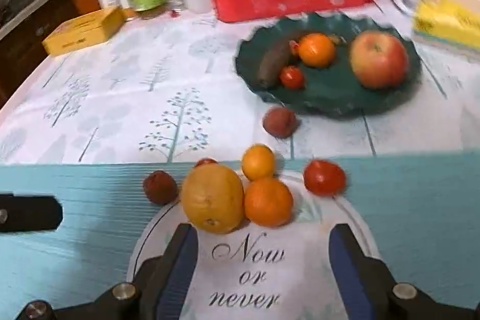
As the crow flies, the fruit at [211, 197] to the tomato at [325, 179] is 9.4 cm.
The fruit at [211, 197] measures 4.9 cm across.
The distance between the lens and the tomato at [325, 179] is 25.3 cm.
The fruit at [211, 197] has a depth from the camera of 22.5 cm.
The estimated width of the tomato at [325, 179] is 3.6 cm.
